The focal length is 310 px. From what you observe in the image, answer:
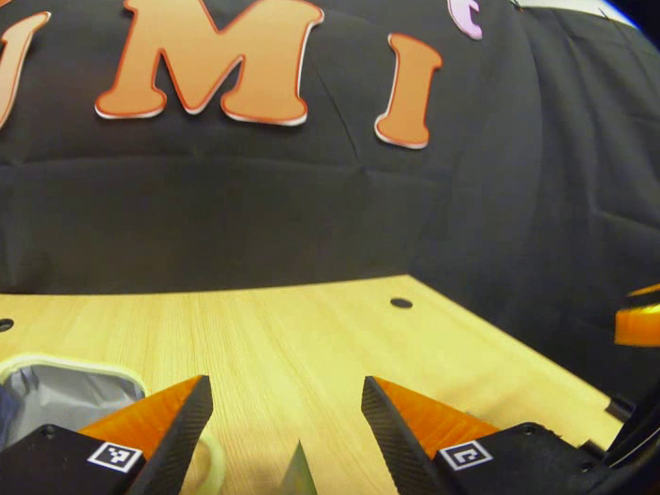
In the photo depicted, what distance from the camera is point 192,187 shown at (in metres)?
0.497

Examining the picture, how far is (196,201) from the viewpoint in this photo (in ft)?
1.672

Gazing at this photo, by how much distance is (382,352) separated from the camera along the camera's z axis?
502 mm

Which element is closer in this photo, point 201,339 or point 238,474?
point 238,474

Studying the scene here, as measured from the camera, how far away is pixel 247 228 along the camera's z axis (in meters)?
0.580

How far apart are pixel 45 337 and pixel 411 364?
65.9 centimetres

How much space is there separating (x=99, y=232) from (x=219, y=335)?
33.6 cm

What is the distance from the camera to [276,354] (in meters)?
0.455

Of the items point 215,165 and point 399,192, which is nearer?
point 215,165

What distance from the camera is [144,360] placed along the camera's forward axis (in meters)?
0.370

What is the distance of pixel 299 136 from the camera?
1.797ft

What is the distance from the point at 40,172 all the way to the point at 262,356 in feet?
1.857

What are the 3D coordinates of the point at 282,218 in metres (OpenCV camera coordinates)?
(-0.096, -0.067, 0.605)

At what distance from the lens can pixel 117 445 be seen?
5.3 centimetres

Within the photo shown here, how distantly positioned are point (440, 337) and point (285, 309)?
0.332 metres

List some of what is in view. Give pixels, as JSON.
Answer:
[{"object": "small pale green tube", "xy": [298, 483]}]

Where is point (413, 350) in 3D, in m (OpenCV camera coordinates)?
(0.162, 0.214, 0.517)

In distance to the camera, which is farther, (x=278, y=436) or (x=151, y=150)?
(x=151, y=150)
